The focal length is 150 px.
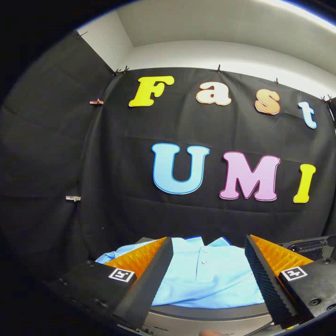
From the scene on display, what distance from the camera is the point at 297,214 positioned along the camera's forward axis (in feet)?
2.282

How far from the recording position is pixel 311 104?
0.757 metres

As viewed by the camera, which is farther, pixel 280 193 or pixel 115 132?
pixel 115 132

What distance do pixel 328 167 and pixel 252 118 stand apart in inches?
31.56

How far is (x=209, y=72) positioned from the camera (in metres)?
0.965

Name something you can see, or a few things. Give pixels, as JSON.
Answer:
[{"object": "dark panel", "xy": [311, 246]}, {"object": "light blue buttoned shirt", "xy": [207, 275]}]

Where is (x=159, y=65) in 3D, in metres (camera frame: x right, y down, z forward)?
(-0.168, -1.051, 1.057)

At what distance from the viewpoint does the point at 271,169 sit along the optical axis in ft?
2.568

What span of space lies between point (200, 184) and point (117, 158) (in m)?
0.592

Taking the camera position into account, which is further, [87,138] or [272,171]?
[87,138]

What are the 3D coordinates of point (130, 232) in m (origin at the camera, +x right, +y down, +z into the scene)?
(-0.283, 0.485, 0.919)

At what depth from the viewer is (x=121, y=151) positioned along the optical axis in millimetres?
989

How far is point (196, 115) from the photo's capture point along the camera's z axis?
3.048 feet

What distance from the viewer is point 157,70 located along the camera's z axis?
1044 millimetres

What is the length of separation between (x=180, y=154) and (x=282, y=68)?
145.3 cm

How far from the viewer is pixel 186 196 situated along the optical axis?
878 millimetres

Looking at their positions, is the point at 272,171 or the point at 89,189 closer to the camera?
the point at 272,171

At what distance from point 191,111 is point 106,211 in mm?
983
